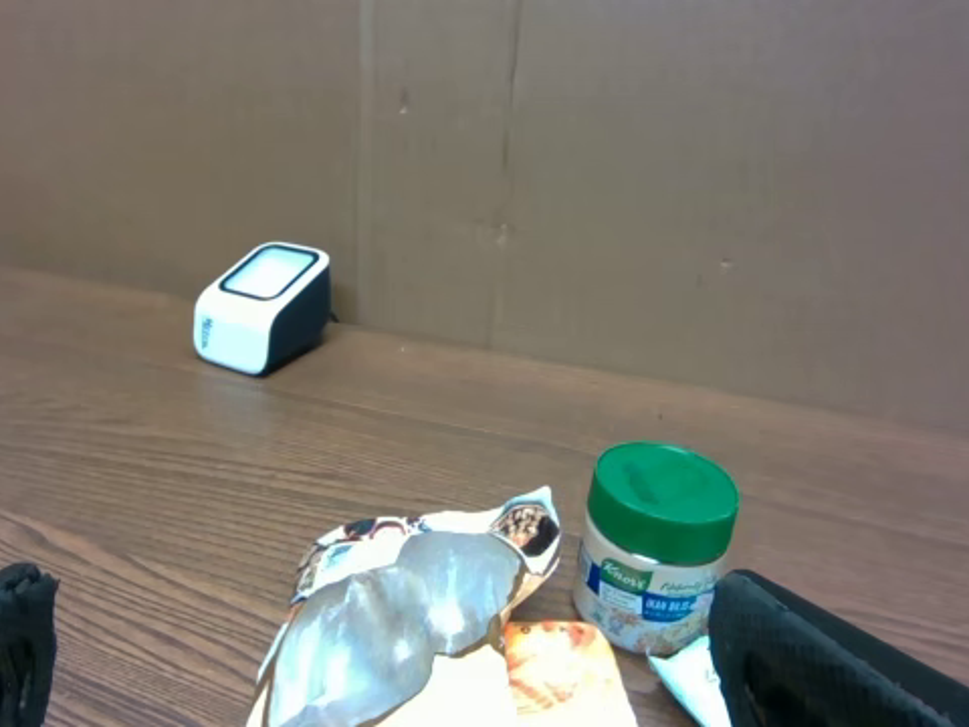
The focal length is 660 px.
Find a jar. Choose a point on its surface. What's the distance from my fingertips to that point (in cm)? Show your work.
Where the fingertips would meet: at (396, 601), depth ~ 9.5 cm
Jar: at (661, 495), depth ~ 29.7 cm
Forward = object depth - fingertip depth = 29.7 - 9.5 = 20.2 cm
Right of the fingertips ~ 12.0 cm
Down from the fingertips ~ 2.7 cm
Straight-line distance = sqrt(forward**2 + right**2 + down**2) = sqrt(20.2**2 + 12.0**2 + 2.7**2) = 23.7 cm
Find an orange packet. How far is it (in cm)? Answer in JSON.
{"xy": [562, 669], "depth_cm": 27.7}
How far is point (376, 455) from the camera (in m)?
0.473
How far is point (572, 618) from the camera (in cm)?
33.7
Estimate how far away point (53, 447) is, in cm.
47.2
